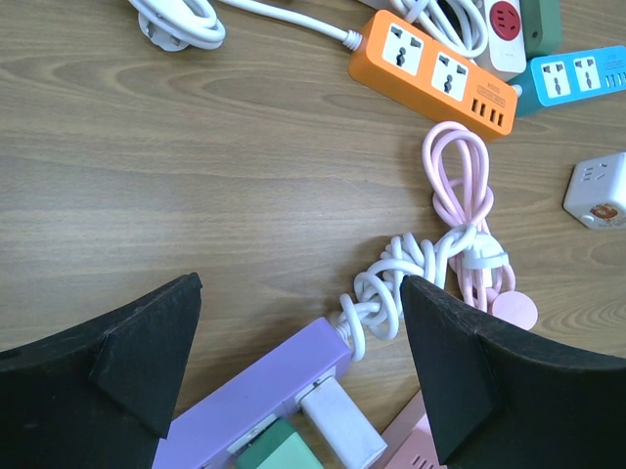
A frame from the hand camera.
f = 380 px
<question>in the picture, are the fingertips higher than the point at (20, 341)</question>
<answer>Yes</answer>
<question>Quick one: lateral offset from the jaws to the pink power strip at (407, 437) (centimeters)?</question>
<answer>Right: 7.9 cm</answer>
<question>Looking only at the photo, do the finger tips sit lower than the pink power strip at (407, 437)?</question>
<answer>No</answer>
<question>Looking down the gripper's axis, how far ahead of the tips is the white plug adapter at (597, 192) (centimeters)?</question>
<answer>19.3 cm</answer>
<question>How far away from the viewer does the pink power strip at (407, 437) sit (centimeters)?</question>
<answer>30.3 cm</answer>
